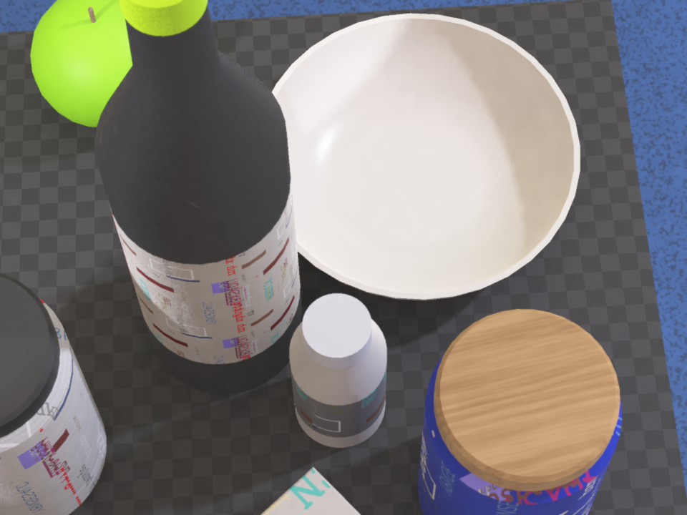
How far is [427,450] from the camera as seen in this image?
2.307 ft

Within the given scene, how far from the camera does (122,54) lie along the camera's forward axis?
822mm

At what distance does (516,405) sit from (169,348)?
0.609ft

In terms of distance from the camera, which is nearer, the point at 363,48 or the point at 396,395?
the point at 396,395

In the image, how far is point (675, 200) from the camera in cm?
182.1

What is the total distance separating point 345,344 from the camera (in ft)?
2.347

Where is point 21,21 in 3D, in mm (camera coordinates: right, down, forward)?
(-370, -272, 1927)

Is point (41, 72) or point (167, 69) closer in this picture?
point (167, 69)

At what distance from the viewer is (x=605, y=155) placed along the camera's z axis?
865 mm

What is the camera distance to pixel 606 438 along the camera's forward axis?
663 mm

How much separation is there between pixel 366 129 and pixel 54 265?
0.573 ft

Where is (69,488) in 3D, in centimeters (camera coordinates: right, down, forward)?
(-12.4, 10.4, 75.7)

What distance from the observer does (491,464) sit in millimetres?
658

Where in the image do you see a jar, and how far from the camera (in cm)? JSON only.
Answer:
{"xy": [519, 419], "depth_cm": 66.6}

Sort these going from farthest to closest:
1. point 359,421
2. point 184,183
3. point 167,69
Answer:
1. point 359,421
2. point 184,183
3. point 167,69

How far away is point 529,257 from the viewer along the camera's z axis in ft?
2.622

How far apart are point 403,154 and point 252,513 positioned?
0.203 metres

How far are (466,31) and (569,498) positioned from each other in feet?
0.920
